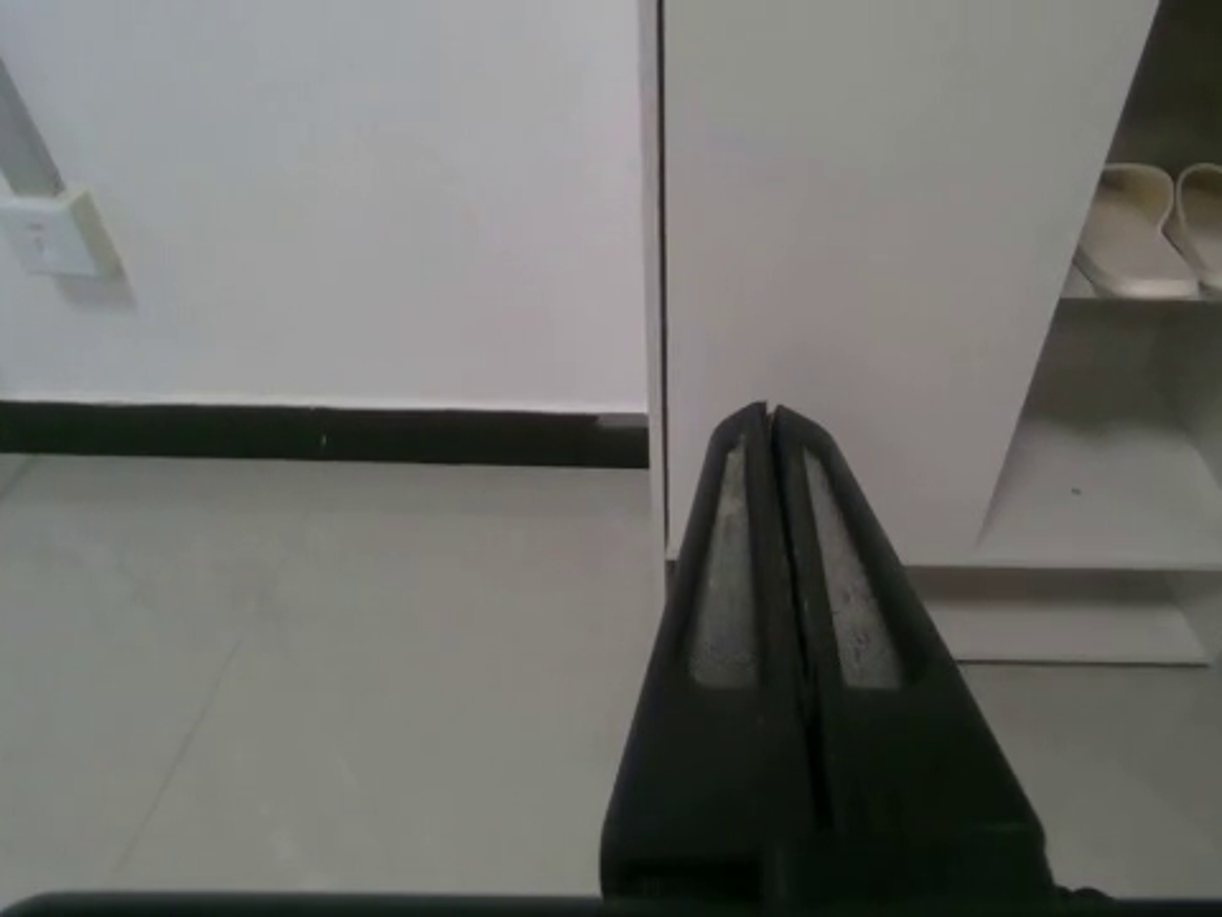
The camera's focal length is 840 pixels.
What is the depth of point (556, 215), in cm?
74.9
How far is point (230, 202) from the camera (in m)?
0.744
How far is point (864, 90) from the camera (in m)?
0.422
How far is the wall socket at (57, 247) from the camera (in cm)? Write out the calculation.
True span ≈ 7.4 cm
Endpoints: (50, 196), (62, 277)
Span in pixels = √((62 - 50)² + (277 - 196)²) = 82 px
Depth = focal length × true span / span in pixels = 840 × 7.4 / 82 = 75.8 cm
